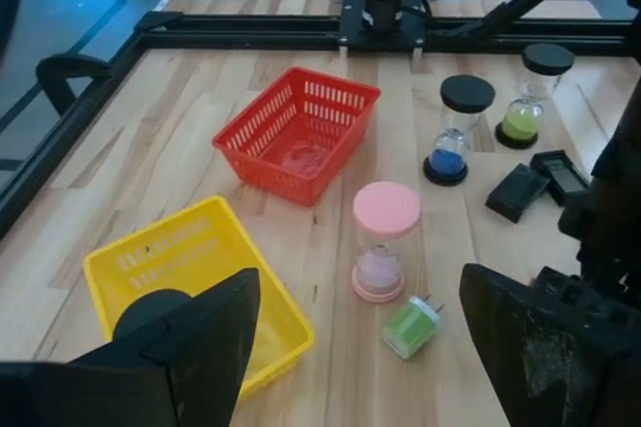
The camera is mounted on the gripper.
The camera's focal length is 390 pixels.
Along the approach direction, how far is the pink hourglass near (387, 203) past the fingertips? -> approximately 146 millimetres
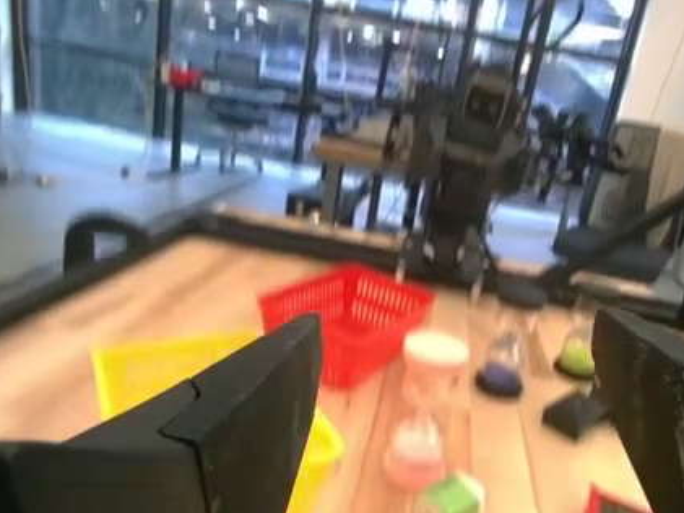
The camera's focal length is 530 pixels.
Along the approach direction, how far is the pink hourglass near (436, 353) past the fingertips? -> approximately 194 millimetres
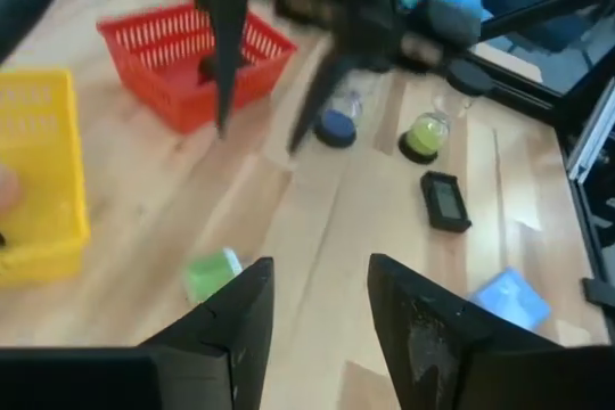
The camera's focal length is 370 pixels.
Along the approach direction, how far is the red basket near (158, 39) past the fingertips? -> approximately 296 millimetres
